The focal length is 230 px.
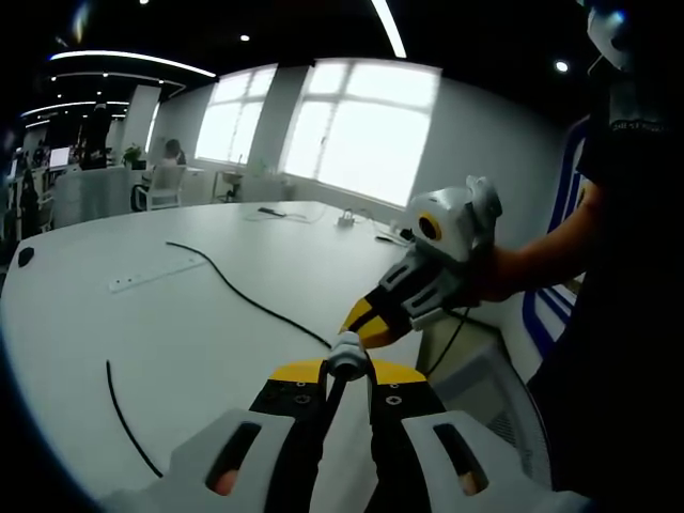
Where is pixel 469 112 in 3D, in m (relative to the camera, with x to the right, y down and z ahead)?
(1.344, -1.585, 1.811)

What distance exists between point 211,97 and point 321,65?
268.9 cm

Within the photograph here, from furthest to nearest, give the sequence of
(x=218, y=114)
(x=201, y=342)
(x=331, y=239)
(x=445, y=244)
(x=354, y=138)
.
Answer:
(x=218, y=114), (x=354, y=138), (x=331, y=239), (x=201, y=342), (x=445, y=244)

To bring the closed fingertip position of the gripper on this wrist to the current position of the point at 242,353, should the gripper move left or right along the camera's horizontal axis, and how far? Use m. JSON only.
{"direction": "left", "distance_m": 0.174}

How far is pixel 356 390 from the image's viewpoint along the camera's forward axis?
319mm

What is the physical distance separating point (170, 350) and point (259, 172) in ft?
10.80

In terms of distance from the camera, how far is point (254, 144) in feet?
9.79

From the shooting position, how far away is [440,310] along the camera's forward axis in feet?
0.61

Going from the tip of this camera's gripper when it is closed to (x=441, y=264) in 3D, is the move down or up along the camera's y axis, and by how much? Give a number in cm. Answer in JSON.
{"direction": "up", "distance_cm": 5.3}

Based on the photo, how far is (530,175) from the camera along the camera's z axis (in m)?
1.68

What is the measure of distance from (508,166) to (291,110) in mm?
2845

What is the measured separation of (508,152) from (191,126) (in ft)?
18.80

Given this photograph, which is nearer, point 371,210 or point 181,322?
point 181,322

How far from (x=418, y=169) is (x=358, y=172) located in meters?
0.71

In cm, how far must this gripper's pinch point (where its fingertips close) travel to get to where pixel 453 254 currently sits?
12.9

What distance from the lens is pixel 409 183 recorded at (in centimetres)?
232.1

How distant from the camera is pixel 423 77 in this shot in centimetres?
192.5

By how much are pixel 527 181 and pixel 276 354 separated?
2.63 metres

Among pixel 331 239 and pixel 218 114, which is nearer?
pixel 331 239

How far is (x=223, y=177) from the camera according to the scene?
2.80 m

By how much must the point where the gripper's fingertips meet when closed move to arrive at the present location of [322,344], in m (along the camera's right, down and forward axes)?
(-0.048, 0.103, 0.288)

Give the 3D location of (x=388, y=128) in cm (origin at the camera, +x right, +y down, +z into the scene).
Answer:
(48.8, -149.2, 226.7)

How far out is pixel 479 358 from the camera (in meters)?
0.26

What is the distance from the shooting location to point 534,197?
1.70 metres

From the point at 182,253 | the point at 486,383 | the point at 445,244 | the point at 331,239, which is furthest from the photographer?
the point at 331,239

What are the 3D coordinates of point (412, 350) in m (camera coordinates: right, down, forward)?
(0.144, 0.200, 0.452)

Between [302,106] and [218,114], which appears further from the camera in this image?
[218,114]
